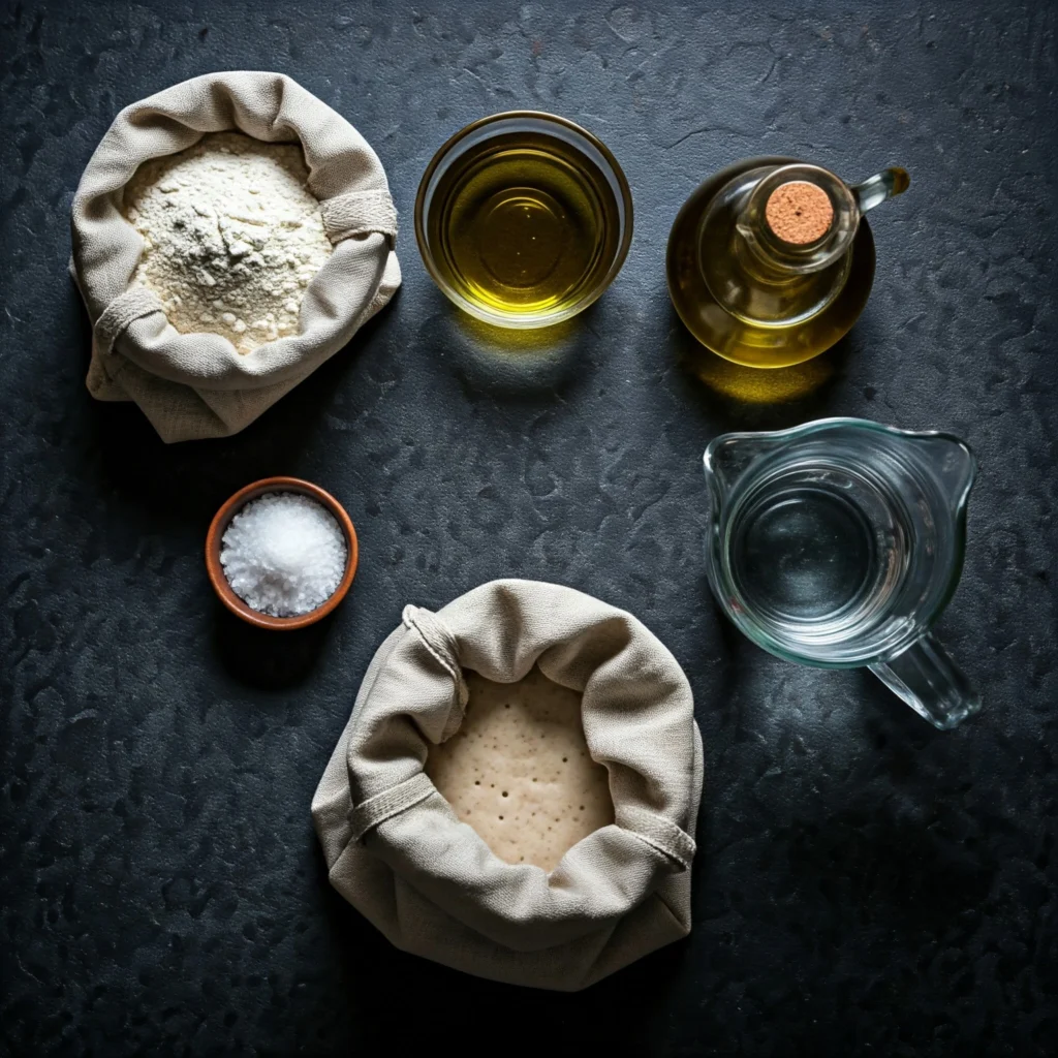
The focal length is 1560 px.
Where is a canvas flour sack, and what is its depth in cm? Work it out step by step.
Pixel: (211, 360)
Edge pixels: (147, 416), (309, 93)
Span in the image = √((309 - 147)² + (416 - 93)²) = 361 px
Actual span ≈ 15.1 cm
Depth = focal length · actual span / span in the image = 1560 · 15.1 / 361 = 65.3 cm
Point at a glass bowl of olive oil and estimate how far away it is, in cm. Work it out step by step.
Pixel: (523, 218)
Edge pixels: (424, 254), (626, 182)
Span in the image = √((626 - 424)² + (254 - 182)²) = 214 px
Actual span ≈ 9.3 cm
Depth = focal length · actual span / span in the image = 1560 · 9.3 / 214 = 67.8 cm
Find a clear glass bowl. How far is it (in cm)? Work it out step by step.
Pixel: (563, 144)
Edge pixels: (414, 206), (630, 216)
Span in the image = √((630 - 414)² + (216 - 206)²) = 216 px
Actual span ≈ 9.2 cm
Depth = focal length · actual span / span in the image = 1560 · 9.2 / 216 = 66.4 cm
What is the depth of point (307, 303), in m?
0.65
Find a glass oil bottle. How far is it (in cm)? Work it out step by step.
Pixel: (775, 259)
Edge pixels: (688, 327), (897, 168)
Span in the image = √((897 - 688)² + (327 - 168)²) = 263 px
Actual span ≈ 10.8 cm
Depth = focal length · actual span / span in the image = 1560 · 10.8 / 263 = 64.1 cm
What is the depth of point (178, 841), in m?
0.67
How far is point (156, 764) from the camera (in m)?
0.67
